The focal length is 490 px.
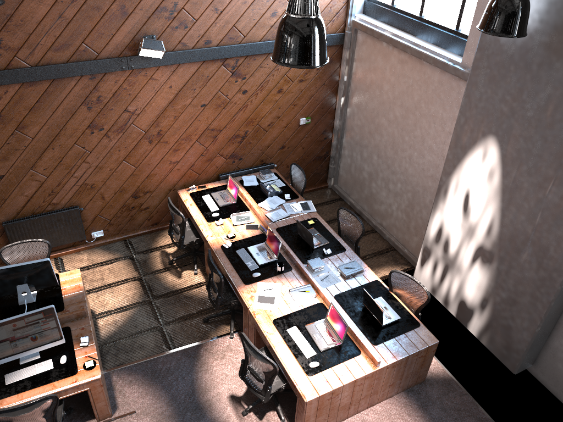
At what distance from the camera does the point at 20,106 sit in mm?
6082

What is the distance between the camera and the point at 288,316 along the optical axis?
224 inches

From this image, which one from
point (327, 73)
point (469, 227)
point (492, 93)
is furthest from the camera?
point (327, 73)

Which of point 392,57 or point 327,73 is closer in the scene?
point 392,57

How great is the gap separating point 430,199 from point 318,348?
9.59 ft

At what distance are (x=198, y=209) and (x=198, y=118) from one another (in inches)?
53.9

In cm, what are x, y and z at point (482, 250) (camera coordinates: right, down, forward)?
(243, 48, 590)

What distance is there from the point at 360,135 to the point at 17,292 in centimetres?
551

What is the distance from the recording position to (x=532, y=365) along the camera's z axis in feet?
19.9

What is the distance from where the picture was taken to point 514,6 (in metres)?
4.25

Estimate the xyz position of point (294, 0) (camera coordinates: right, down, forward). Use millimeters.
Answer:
(91, -1476, 3423)

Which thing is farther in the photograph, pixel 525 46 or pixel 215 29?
pixel 215 29

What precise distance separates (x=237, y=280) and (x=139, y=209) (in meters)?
2.48

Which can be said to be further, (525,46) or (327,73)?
(327,73)

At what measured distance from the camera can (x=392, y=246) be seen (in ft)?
26.2

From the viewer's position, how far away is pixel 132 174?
24.0 feet

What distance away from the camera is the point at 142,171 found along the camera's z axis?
7372 mm

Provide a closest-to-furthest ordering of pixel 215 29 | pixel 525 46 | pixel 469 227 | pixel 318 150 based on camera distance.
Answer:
pixel 525 46
pixel 469 227
pixel 215 29
pixel 318 150

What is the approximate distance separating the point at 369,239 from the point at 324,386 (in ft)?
11.7

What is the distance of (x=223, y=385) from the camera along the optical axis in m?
5.74

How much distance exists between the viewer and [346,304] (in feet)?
19.3

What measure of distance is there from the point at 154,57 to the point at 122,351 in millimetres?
3799

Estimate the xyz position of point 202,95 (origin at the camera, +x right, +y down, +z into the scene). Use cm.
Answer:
(-116, -169, 715)
